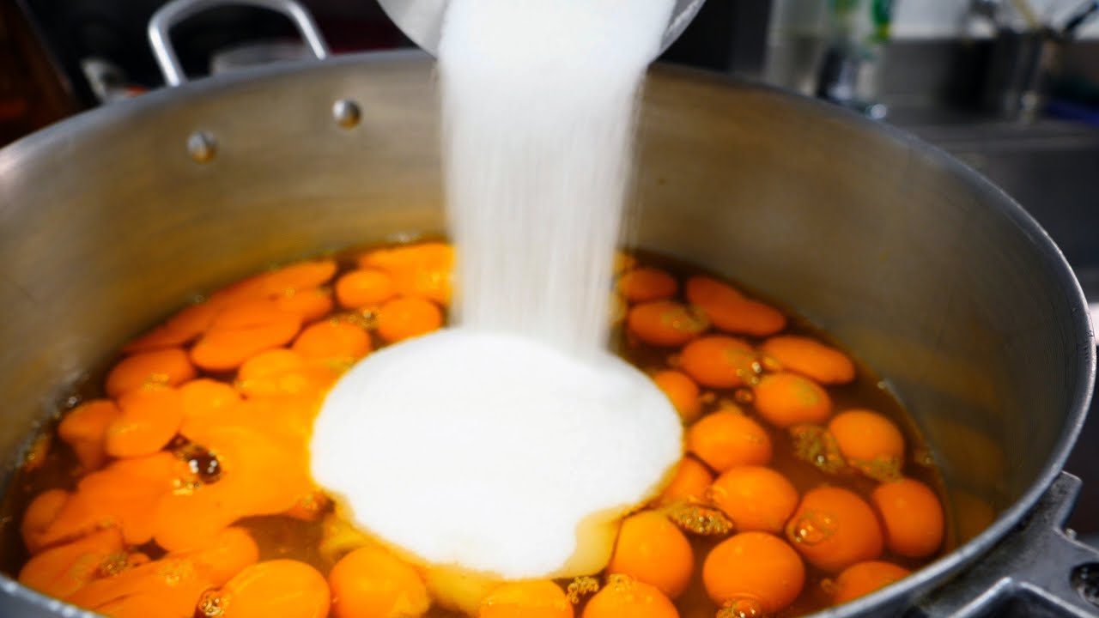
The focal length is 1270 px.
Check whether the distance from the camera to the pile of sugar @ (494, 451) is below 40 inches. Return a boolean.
True
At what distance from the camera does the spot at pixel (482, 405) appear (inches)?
The spot at pixel (482, 405) sits about 21.4 inches away.
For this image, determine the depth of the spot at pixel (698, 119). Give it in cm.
Approximately 62.6 centimeters.
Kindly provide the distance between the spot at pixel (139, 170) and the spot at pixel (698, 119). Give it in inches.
Roughly 10.5 inches.
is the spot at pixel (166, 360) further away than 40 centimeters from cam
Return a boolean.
True
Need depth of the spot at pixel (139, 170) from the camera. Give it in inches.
22.9 inches or so.
